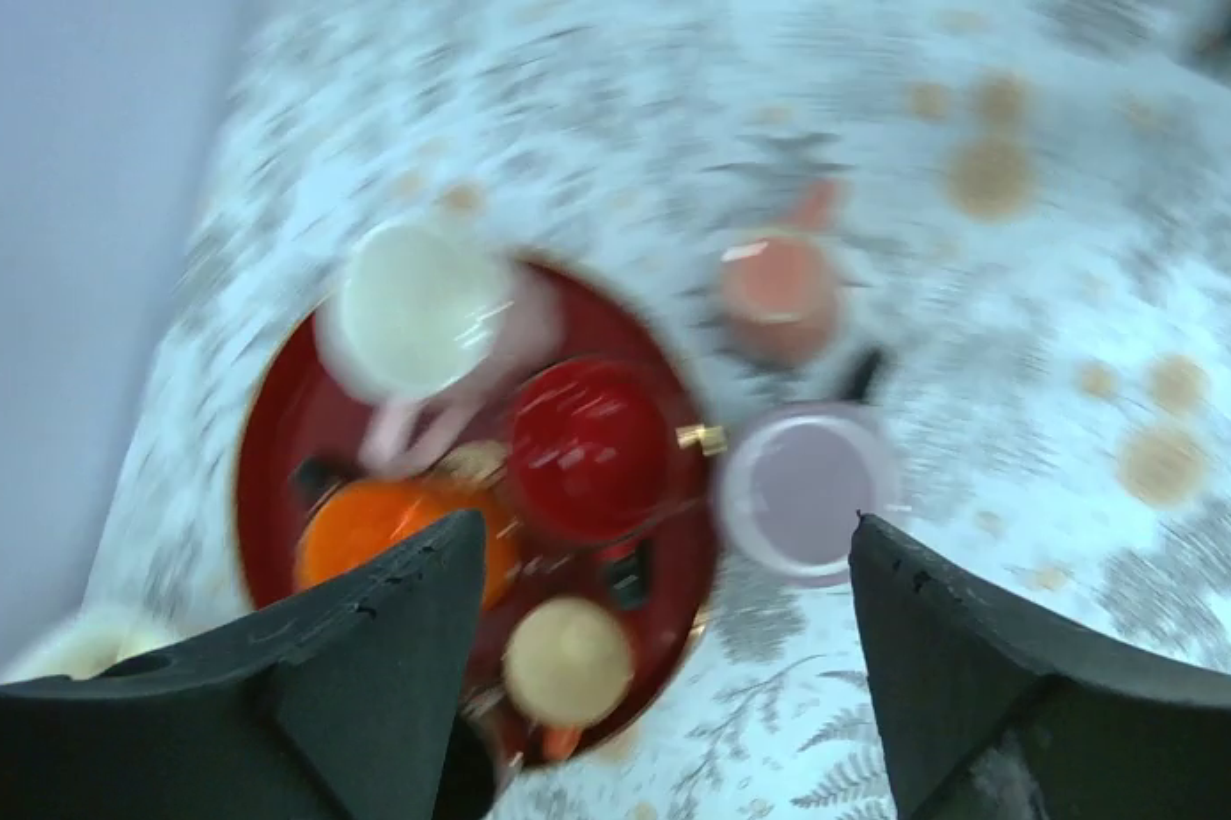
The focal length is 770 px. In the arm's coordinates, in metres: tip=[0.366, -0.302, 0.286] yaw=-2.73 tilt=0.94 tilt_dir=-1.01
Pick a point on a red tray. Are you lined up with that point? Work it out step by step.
Red tray: pixel (307, 421)
Going straight down, the gripper lands at: (754, 498)
Error right in the picture ≈ -0.285 m
Error up in the picture ≈ 0.044 m
Picture right, in the arm's axes = (cos(yaw), sin(yaw)) = (cos(-2.73), sin(-2.73)) = (-0.916, -0.400)
Picture up, in the arm's axes = (-sin(yaw), cos(yaw)) = (0.400, -0.916)
Move = error right × picture right + error up × picture up = -0.285 × (-0.916, -0.400) + 0.044 × (0.400, -0.916) = (0.279, 0.074) m
Target = tip + move = (0.366, -0.302) + (0.279, 0.074) = (0.645, -0.228) m
Distance to move = √(0.279² + 0.074²) = 0.289 m
Lined up (within 0.02 m)? 0.289 ≥ 0.02, so no
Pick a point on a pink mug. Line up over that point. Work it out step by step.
Pink mug: pixel (437, 323)
Going straight down, the gripper lands at: (754, 498)
Error right in the picture ≈ -0.137 m
Error up in the picture ≈ 0.077 m
Picture right, in the arm's axes = (cos(yaw), sin(yaw)) = (cos(-2.73), sin(-2.73)) = (-0.916, -0.400)
Picture up, in the arm's axes = (-sin(yaw), cos(yaw)) = (0.400, -0.916)
Move = error right × picture right + error up × picture up = -0.137 × (-0.916, -0.400) + 0.077 × (0.400, -0.916) = (0.156, -0.016) m
Target = tip + move = (0.366, -0.302) + (0.156, -0.016) = (0.522, -0.318) m
Distance to move = √(0.156² + (-0.016)²) = 0.157 m
Lined up already (within 0.02 m)? 0.157 ≥ 0.02, so no
